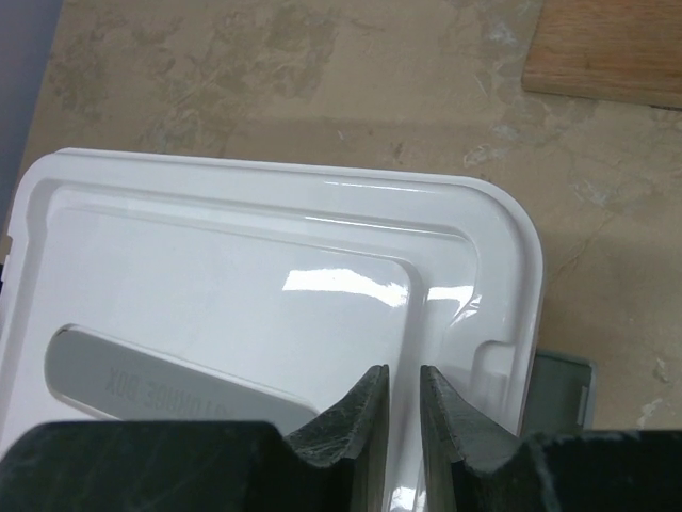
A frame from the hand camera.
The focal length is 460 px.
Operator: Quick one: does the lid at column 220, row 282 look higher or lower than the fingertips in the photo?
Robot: higher
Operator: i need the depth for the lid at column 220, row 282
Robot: 0.195 metres
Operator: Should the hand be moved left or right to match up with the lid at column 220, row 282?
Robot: left
